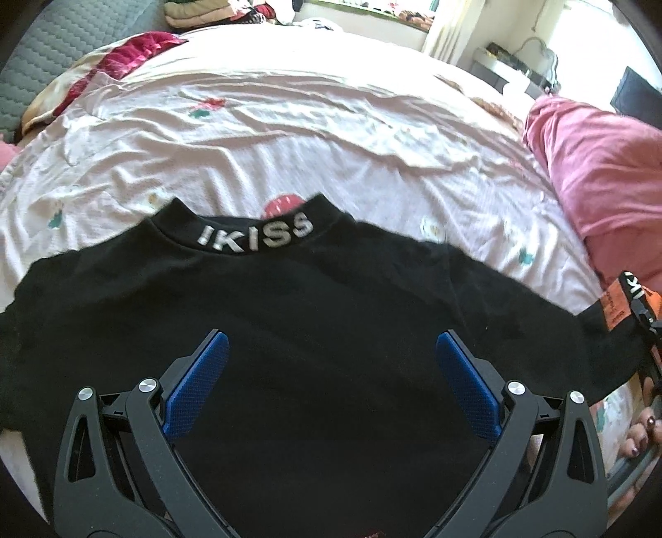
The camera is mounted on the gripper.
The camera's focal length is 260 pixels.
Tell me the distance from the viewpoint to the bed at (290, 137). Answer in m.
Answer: 0.291 meters.
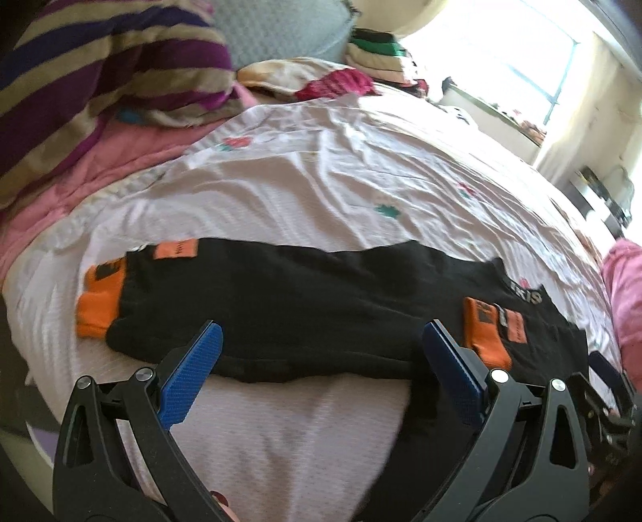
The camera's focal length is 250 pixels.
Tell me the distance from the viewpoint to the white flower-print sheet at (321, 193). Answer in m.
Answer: 0.319 meters.
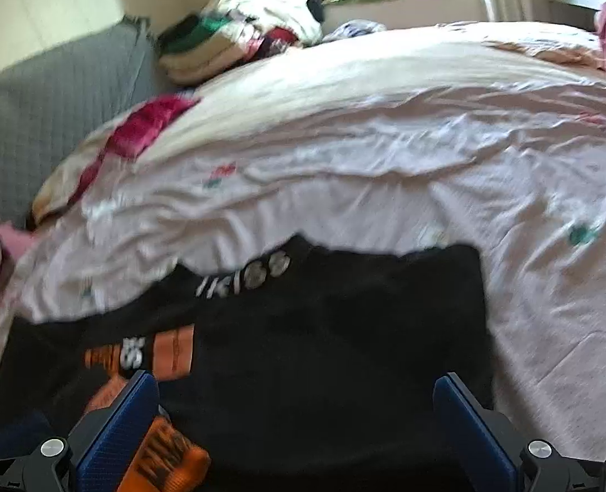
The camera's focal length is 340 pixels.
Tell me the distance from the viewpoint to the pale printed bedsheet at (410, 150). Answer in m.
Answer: 0.409 meters.
